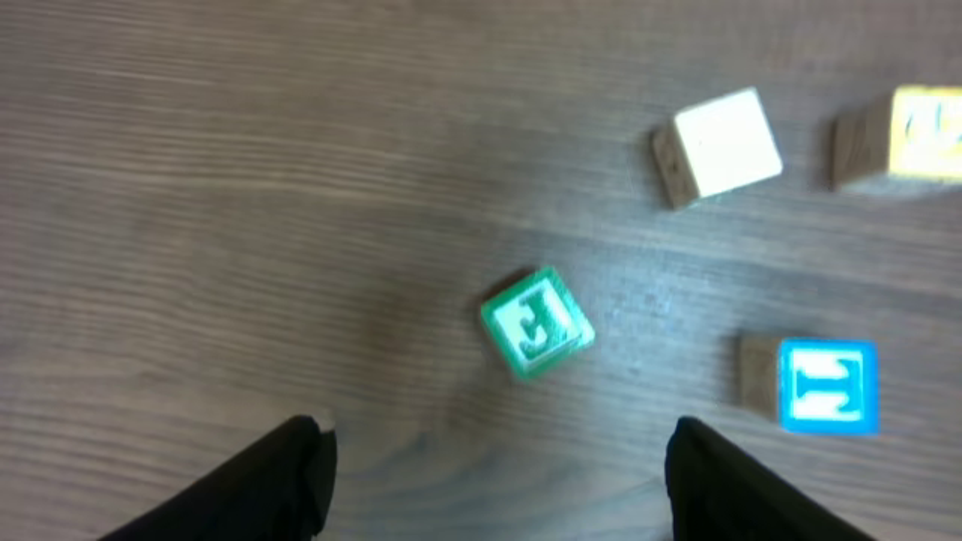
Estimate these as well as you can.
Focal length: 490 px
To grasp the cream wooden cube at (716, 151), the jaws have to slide right.
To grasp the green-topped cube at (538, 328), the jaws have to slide right.
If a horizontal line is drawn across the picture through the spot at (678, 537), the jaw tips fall above it.
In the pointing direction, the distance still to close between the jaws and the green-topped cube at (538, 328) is 7.3 centimetres.
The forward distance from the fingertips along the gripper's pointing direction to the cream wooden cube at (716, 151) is 9.9 centimetres.
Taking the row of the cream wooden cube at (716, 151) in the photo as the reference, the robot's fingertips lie below it.
